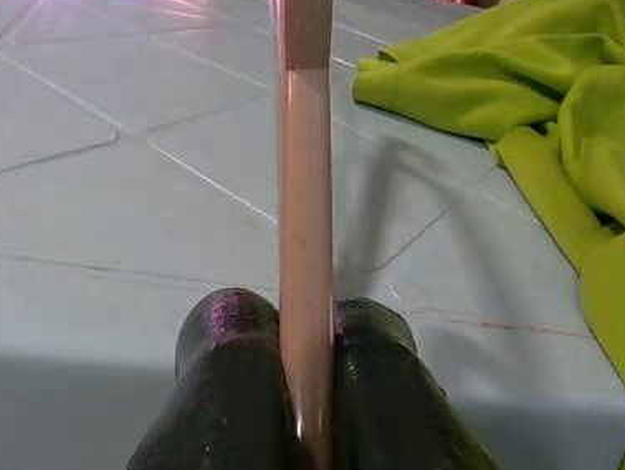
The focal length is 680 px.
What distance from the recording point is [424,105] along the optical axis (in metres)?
0.352

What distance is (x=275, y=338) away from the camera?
8.3cm

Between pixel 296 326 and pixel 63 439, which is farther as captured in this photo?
pixel 63 439

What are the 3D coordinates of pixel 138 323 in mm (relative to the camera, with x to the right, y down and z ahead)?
(-39, 20, 143)

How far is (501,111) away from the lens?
0.350 metres

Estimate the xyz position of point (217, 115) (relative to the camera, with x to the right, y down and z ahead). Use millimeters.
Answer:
(-40, -50, 277)

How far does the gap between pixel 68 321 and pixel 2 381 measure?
0.059ft

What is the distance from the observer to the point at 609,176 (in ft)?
0.937

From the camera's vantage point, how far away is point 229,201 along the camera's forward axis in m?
0.208

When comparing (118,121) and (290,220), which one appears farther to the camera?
(118,121)

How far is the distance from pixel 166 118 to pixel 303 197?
18.2cm

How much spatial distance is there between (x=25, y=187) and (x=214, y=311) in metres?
0.118

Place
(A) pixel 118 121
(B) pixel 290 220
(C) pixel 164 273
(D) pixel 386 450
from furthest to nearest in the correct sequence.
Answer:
(A) pixel 118 121, (C) pixel 164 273, (B) pixel 290 220, (D) pixel 386 450

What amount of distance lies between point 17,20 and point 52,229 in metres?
0.224

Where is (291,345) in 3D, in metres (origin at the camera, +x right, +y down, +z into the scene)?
(-0.003, 0.014, 0.081)

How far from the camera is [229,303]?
91 mm

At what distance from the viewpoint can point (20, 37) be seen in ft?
1.035

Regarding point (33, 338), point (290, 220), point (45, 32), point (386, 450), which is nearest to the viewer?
point (386, 450)

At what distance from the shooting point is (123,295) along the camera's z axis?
15.0cm

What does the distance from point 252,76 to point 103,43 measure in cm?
8.1

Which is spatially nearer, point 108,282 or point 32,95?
point 108,282

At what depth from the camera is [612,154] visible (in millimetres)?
305

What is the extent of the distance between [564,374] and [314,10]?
12.3 centimetres
